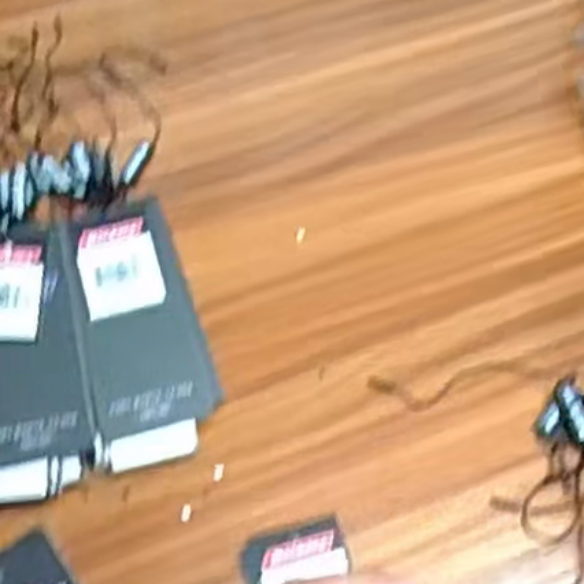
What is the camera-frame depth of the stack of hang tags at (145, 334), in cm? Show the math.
Opposite edges: (126, 202), (169, 460)
True span across the view ≈ 11.9 cm
Span in the image = √((169 − 126)² + (460 − 202)²) = 262 px
Focal length ≈ 950 px
Distance = focal length × true span ÷ span in the image = 950 × 11.9 ÷ 262 = 43.1 cm
